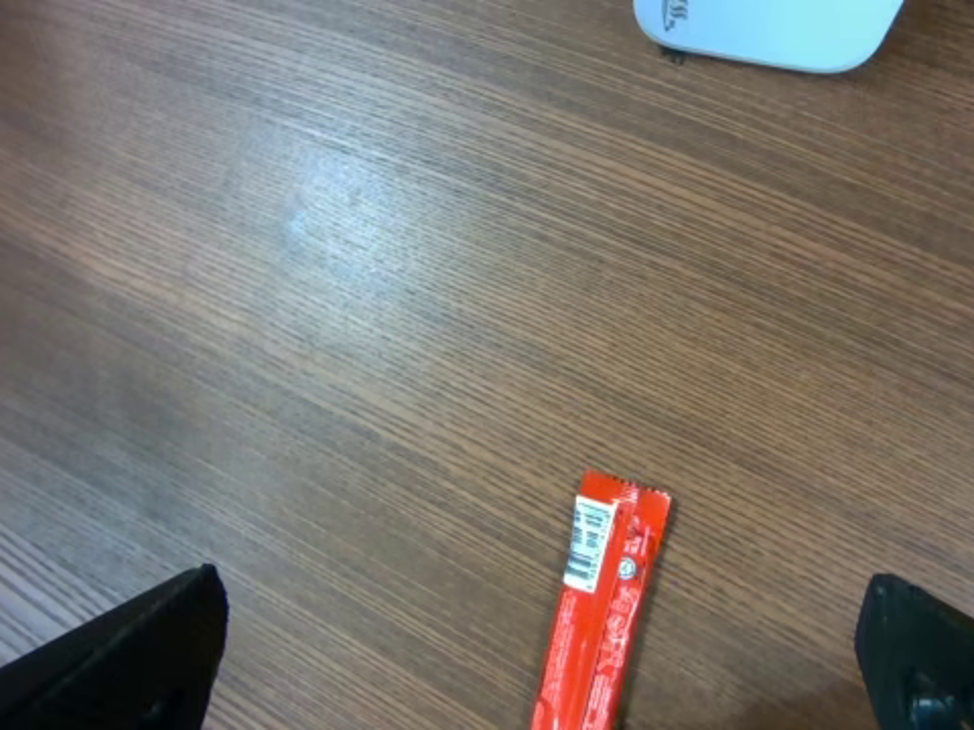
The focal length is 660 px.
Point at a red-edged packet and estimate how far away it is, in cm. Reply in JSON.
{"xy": [621, 509], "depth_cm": 24.7}
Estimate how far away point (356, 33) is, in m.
0.288
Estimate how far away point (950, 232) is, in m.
0.240
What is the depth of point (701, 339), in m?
0.252
